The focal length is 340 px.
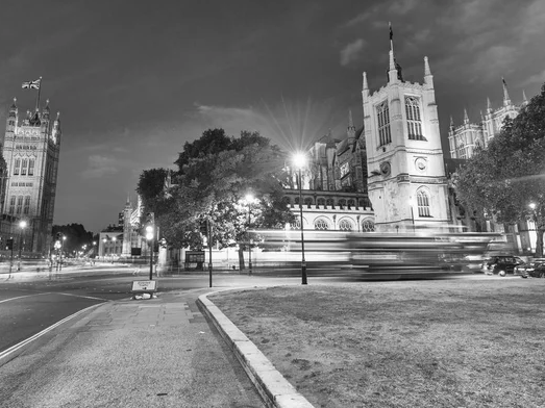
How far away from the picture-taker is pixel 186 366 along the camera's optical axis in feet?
16.4

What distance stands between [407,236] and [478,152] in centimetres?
2700

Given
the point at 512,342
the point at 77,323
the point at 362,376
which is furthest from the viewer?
the point at 77,323

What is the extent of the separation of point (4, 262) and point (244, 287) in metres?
67.4

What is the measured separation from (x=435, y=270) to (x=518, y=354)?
21264 mm

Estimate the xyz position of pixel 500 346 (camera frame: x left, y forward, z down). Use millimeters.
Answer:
(-3448, 5341, 2155)

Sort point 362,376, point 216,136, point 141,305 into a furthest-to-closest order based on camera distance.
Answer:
1. point 216,136
2. point 141,305
3. point 362,376

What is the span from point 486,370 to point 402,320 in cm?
358

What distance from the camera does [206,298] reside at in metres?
13.3

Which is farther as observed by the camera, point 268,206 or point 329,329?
point 268,206

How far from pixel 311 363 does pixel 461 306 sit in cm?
676

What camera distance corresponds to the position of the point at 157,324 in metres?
8.44

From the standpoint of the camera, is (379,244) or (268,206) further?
(268,206)

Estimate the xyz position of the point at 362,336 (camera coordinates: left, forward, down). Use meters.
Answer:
(-1.60, 6.24, 2.39)

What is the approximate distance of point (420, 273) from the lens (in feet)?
78.7

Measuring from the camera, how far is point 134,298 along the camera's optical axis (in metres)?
14.3

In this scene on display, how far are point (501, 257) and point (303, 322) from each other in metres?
29.4

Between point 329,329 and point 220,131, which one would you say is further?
point 220,131

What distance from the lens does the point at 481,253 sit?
2981 cm

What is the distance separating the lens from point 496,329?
6.59 m

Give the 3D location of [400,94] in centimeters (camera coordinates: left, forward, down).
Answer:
(-2640, 7260, -2271)

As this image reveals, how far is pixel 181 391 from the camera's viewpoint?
3.99 meters

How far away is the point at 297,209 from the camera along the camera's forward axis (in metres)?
65.2
